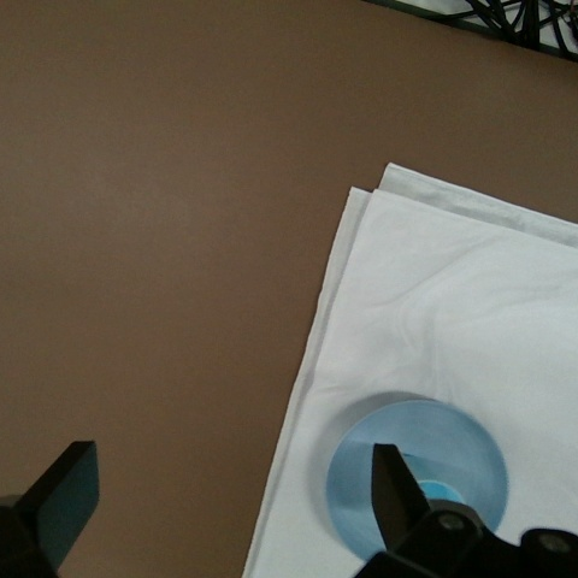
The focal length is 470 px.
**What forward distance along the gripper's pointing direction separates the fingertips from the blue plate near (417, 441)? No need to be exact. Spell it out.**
thirty-four centimetres

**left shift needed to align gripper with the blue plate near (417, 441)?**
nope

